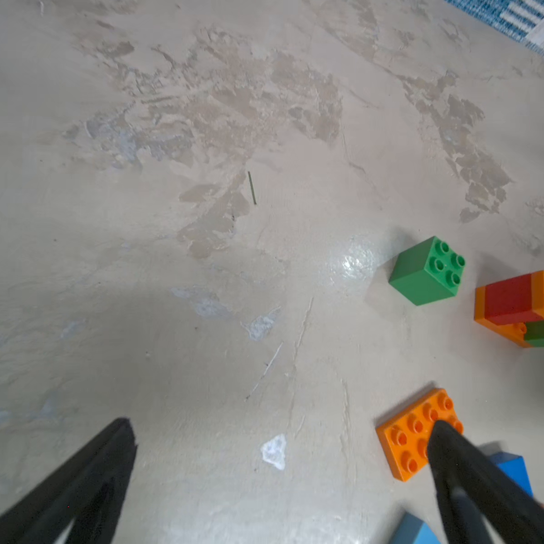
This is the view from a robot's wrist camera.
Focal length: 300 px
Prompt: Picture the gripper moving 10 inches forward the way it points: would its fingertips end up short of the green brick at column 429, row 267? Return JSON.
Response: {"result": false}

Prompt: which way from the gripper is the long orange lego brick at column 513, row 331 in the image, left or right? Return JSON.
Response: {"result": "right"}

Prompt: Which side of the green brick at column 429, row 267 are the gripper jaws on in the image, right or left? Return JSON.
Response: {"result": "left"}

